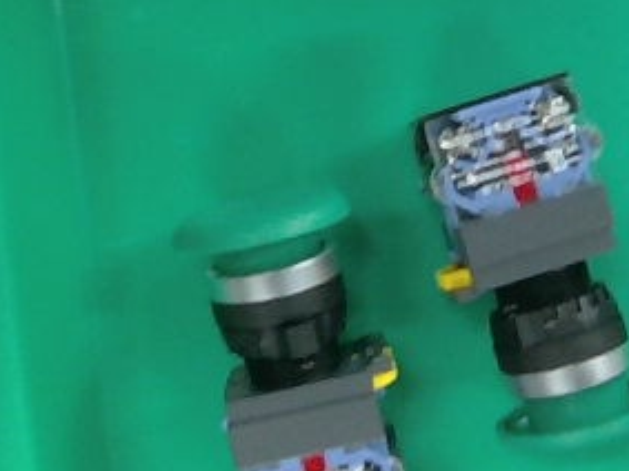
What distance separates the surface at (47, 38) from the camera? (in cm)
About 23.6 cm.
I'd like the distance from the camera to the surface at (207, 281). (in cm)
About 22.3 cm.
Pick the nearer of the surface at (530, 294) and the surface at (127, 249).
The surface at (530, 294).
Is the gap between the camera and the surface at (112, 154) smaller than 50 cm? Return a boolean.
True
How far is the surface at (67, 138) to the surface at (127, 249)? (in cm)
About 2.9 cm.
How far is the surface at (281, 454) from me, looking through this camera? (in cm)
About 21.3 cm.
